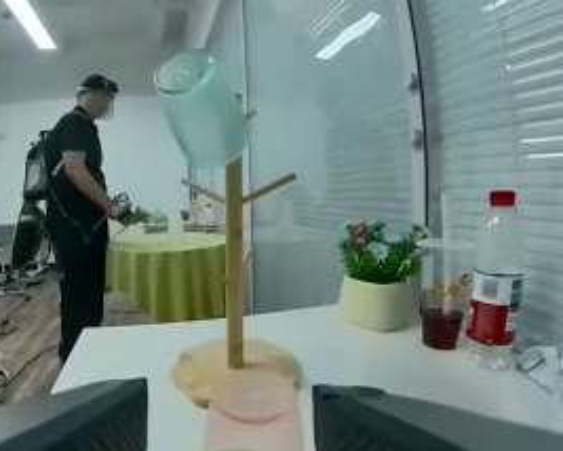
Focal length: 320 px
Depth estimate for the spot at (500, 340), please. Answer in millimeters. 370
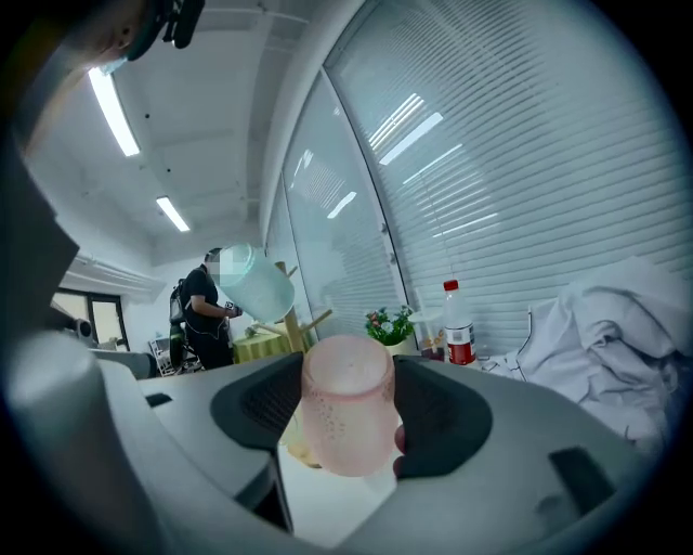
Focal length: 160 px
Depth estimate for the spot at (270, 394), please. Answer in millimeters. 58
